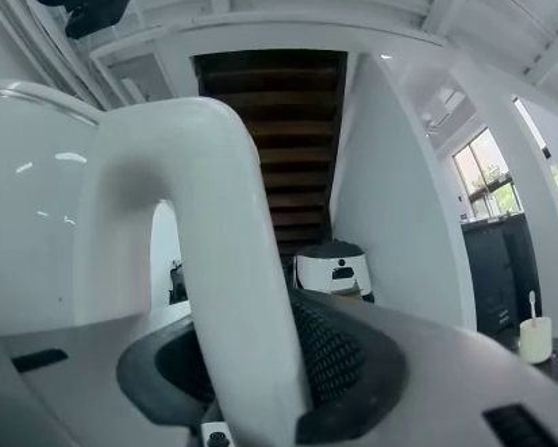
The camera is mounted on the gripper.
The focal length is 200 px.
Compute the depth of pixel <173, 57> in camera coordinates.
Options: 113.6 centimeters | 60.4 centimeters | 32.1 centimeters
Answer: 113.6 centimeters
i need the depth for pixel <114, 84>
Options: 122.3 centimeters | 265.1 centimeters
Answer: 122.3 centimeters
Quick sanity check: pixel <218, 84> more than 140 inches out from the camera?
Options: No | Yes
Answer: No
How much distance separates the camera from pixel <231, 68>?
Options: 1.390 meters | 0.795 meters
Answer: 1.390 meters
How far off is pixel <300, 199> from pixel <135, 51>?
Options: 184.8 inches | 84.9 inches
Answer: 84.9 inches
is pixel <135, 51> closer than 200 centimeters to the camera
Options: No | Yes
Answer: Yes
